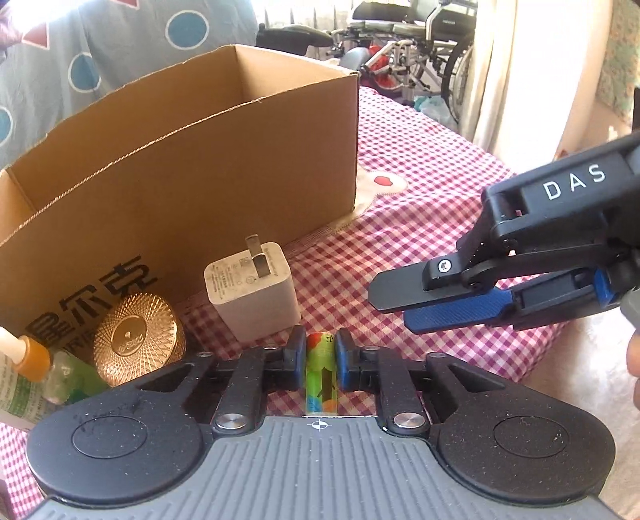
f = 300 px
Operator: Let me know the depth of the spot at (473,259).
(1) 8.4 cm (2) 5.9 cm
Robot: (1)
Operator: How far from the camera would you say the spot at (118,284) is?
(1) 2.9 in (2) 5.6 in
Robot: (2)
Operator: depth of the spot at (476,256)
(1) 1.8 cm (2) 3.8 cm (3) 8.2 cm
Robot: (3)
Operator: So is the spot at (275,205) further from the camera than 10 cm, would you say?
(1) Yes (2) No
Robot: (1)
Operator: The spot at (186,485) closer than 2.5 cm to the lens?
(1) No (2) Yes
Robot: (1)
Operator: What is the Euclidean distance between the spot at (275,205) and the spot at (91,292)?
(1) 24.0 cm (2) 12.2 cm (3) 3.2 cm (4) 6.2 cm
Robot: (2)
